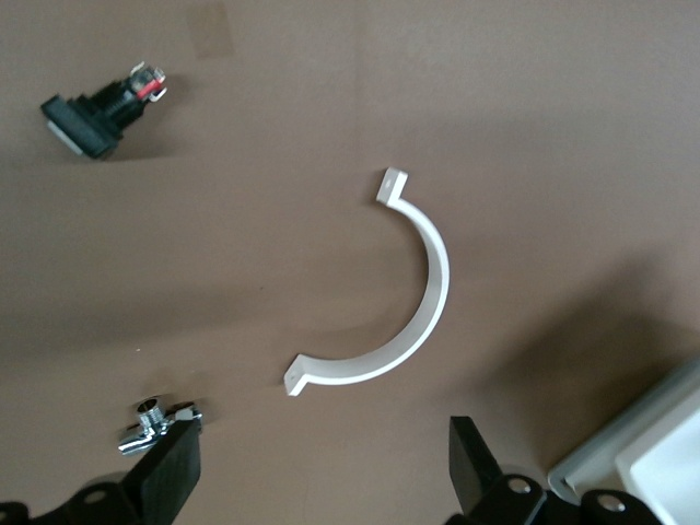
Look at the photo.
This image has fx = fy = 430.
Question: Guess how far the white curved strip at (419, 325) is from the lens. Give it in mm. Roughly is fine. Answer in JSON.
Answer: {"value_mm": 360}

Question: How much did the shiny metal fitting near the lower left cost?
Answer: The photo gives no sign of its price, so I can't tell.

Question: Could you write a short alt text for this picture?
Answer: A few small parts lie spread out on a brownish surface, with the dark fingers of a gripper reaching in from the bottom edge.

Question: Could you tell me how far apart the white curved strip at (419, 325) and the spot at pixel (405, 84) really are? Give it in mm. Roughly is fine. Answer in JSON.
Answer: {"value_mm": 190}

Question: Of the two, the spot at pixel (256, 76) and the tabletop at (547, 131), which one is farther back? Answer in JSON.
Answer: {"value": "tabletop at (547, 131)"}

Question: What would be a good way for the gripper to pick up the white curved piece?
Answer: Close the fingers gently across the narrow width of the band near the middle of its curve, so it stays balanced and doesn't get bent.

